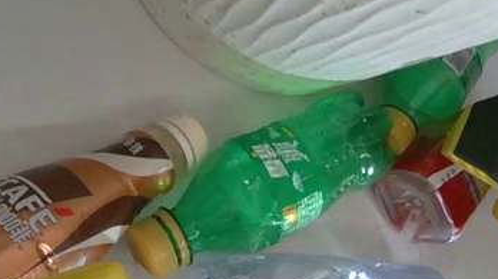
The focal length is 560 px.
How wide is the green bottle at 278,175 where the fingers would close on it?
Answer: 57 mm.
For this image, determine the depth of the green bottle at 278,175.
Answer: 291 mm.
